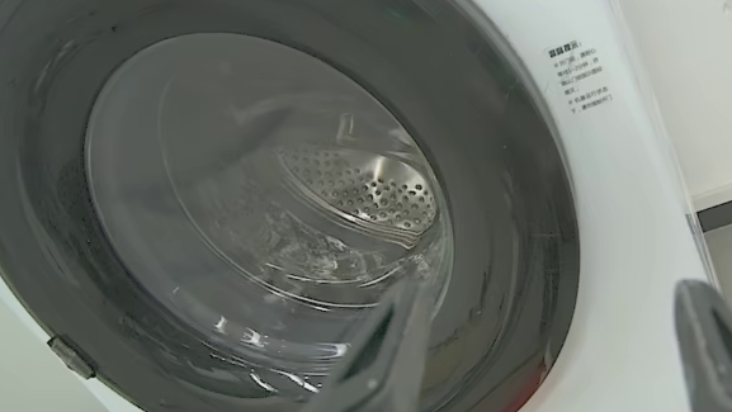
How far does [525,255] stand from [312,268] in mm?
247

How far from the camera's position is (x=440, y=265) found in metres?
0.535

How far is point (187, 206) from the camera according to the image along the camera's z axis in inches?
24.17

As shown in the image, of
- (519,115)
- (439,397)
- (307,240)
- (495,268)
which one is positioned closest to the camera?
(519,115)

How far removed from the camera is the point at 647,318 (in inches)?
18.39

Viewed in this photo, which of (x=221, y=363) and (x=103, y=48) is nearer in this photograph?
(x=103, y=48)

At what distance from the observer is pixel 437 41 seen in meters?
0.385

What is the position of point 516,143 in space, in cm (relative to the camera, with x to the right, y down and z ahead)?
(9.3, -4.0, 39.3)

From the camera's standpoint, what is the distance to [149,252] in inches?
24.67

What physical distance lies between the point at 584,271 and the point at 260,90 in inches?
11.08

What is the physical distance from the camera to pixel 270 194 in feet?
1.924

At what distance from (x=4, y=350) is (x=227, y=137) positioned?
3.570 ft

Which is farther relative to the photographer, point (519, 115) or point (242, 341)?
point (242, 341)

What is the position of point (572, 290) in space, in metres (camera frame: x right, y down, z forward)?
(0.143, 0.059, 0.427)

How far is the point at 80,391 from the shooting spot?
149.8cm

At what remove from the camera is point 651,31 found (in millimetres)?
899

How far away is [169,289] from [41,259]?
9.9 centimetres

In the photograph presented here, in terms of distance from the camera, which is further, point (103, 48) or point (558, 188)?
point (103, 48)

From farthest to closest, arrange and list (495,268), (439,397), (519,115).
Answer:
(439,397) > (495,268) > (519,115)

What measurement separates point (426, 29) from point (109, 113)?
0.952 feet

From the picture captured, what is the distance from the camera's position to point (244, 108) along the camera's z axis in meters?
0.537

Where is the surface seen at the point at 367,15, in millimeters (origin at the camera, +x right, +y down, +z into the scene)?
(2, -113, 399)

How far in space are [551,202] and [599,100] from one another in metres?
0.076
